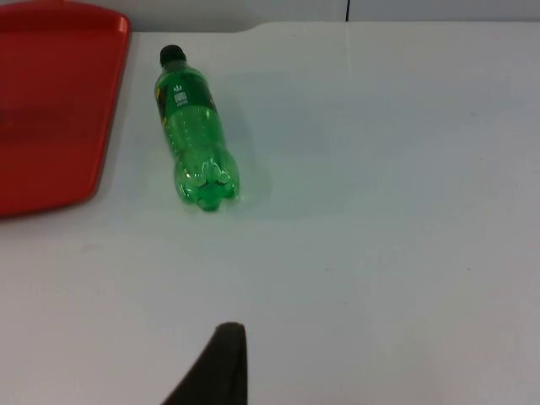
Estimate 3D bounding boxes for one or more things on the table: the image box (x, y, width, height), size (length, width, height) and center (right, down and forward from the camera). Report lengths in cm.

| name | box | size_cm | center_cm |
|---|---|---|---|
| green plastic bottle | [155, 46, 85, 165] | [23.1, 5.8, 6.2] | [-8.9, -9.1, 55.1] |

